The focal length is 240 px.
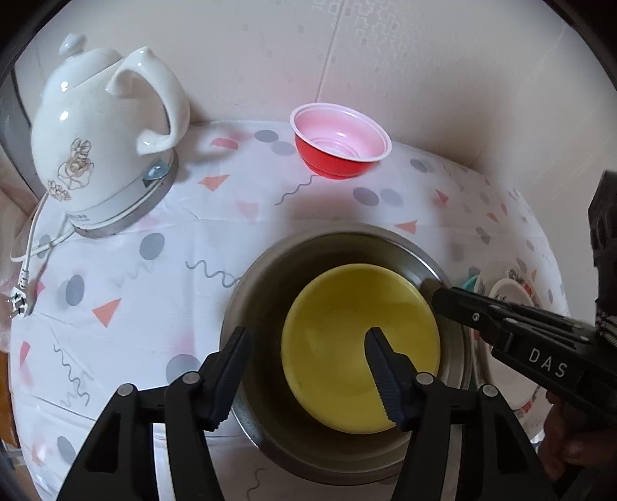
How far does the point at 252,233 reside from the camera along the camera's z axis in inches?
8.04

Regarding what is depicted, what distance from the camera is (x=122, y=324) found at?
0.147m

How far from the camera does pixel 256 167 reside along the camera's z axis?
24.0 centimetres

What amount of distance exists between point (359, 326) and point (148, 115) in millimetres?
245

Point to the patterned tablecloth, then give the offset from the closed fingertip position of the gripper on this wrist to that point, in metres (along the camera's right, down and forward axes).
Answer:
[154, 247], offset (-0.136, -0.054, 0.050)

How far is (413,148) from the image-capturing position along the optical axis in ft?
1.105

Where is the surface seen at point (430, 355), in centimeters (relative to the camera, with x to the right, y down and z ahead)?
(9.0, 6.3, 14.7)

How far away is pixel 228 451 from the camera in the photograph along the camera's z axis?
0.126 metres

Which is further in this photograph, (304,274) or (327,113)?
(327,113)

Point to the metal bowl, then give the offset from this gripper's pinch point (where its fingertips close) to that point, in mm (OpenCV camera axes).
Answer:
(270, 278), offset (-22, -29, 11)

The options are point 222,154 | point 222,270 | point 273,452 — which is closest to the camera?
point 273,452

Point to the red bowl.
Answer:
(341, 143)

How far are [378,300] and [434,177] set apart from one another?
257 mm

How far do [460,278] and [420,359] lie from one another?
13.3 cm

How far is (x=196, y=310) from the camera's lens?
16.6cm

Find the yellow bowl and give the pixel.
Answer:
(359, 347)

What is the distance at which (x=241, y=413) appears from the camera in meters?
0.103

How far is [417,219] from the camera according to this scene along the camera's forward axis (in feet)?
0.833

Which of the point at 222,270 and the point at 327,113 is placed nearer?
the point at 222,270

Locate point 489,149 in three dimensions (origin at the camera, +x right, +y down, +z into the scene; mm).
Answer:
(403, -263, 357)

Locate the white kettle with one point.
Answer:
(100, 139)

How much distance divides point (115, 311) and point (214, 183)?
15.8 cm
